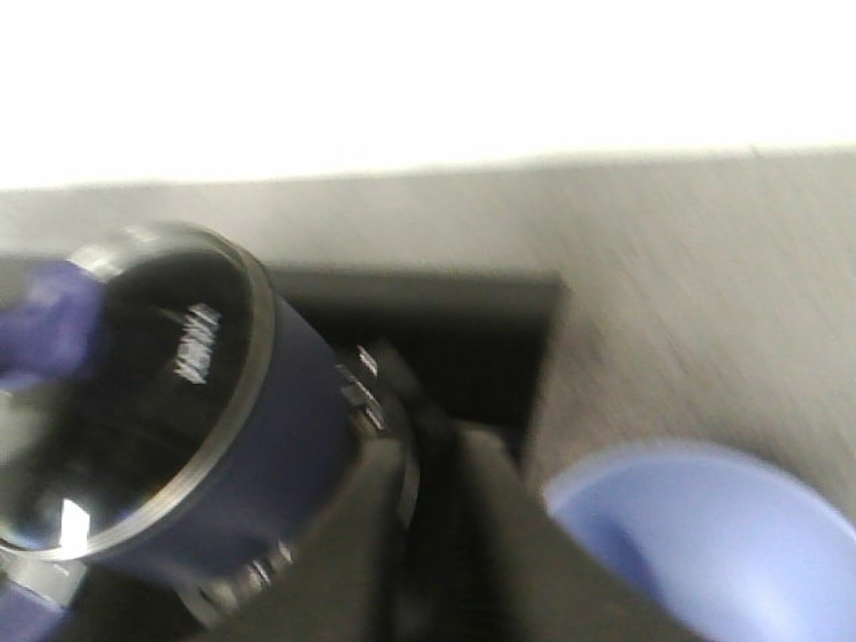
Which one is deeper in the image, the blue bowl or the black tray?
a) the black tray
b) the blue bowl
a)
